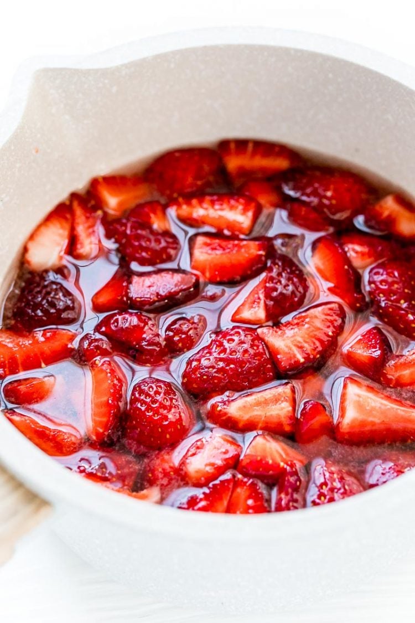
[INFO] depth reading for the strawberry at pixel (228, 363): 35.9 centimetres.
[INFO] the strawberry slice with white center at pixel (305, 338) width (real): 1.8 centimetres.
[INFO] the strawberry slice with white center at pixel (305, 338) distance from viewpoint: 36.8 centimetres.
